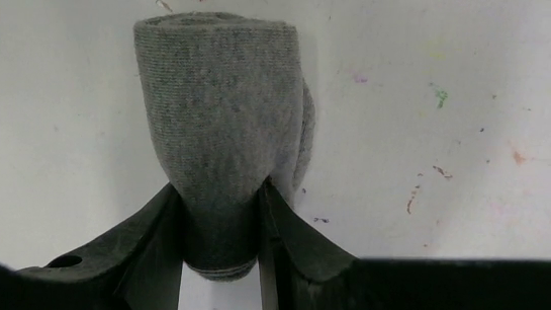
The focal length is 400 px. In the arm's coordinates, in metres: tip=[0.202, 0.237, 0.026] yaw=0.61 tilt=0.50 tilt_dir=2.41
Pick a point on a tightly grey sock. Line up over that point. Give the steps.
Tightly grey sock: at (231, 111)
Going straight down, the gripper lands at: (221, 185)
Offset right in the image ≈ 0.007 m
Offset up in the image ≈ 0.036 m
Image right, in the arm's axes = (cos(yaw), sin(yaw)) = (cos(0.61), sin(0.61)) = (0.820, 0.573)
Image up, in the arm's axes = (-sin(yaw), cos(yaw)) = (-0.573, 0.820)
Move = offset right × image right + offset up × image up = 0.007 × (0.820, 0.573) + 0.036 × (-0.573, 0.820) = (-0.015, 0.034) m
Target = tip + move = (0.202, 0.237) + (-0.015, 0.034) = (0.187, 0.271) m
Length of the move = √((-0.015)² + 0.034²) = 0.037 m
Lined up before moving (within 0.02 m)? 0.037 ≥ 0.02, so no
